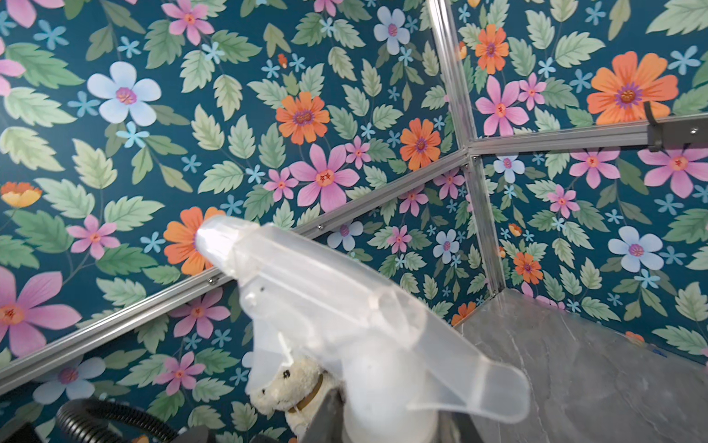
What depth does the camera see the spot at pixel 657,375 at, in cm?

approx. 46.4 centimeters

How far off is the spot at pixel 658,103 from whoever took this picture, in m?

approx. 0.421 meters

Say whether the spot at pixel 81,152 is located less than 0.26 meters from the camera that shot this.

nope

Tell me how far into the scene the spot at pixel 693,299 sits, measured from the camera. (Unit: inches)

approx. 18.2 inches

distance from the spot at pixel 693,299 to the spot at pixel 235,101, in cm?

approx. 84.0 centimeters

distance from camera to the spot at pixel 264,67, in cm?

approx. 57.9 centimeters

